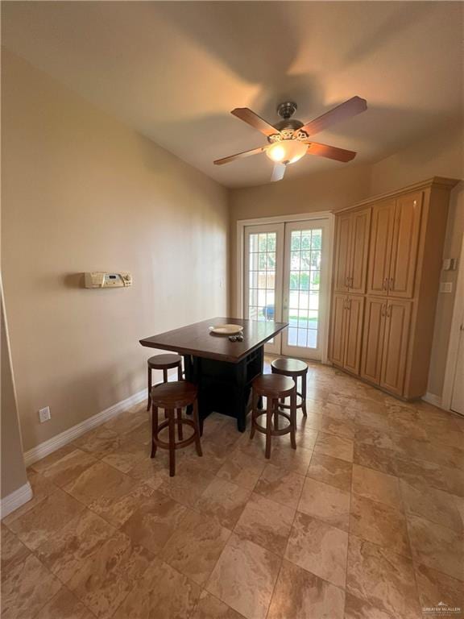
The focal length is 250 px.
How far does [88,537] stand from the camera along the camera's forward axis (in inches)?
52.9

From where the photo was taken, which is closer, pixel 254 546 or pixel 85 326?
pixel 254 546

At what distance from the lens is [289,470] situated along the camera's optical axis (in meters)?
1.79

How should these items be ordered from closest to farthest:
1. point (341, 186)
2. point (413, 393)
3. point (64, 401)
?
1. point (64, 401)
2. point (413, 393)
3. point (341, 186)

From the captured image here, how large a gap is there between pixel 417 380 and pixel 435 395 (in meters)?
0.24

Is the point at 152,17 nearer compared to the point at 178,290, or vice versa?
the point at 152,17

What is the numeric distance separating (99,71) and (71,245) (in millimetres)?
1264

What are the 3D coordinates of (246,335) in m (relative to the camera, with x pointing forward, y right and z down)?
(2.26, 0.14, 0.24)

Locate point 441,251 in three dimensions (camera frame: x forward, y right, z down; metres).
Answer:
(2.51, 2.12, -0.59)

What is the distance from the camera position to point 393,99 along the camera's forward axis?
6.69ft

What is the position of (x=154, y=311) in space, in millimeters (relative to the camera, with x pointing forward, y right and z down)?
(2898, -910, 24)

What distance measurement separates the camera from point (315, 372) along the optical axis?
3.51 m

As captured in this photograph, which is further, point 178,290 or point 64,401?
point 178,290

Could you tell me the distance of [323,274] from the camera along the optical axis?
374 cm

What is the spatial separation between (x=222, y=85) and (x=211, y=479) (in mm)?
2887

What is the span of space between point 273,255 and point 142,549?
3.73 m

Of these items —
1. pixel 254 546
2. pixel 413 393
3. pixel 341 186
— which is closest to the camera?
pixel 254 546

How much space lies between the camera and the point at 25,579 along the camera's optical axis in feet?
3.80

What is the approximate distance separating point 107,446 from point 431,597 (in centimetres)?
214

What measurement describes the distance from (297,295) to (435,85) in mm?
2604

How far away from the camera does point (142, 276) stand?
2725mm

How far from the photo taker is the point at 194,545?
130 cm

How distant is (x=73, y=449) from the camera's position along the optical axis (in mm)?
2021
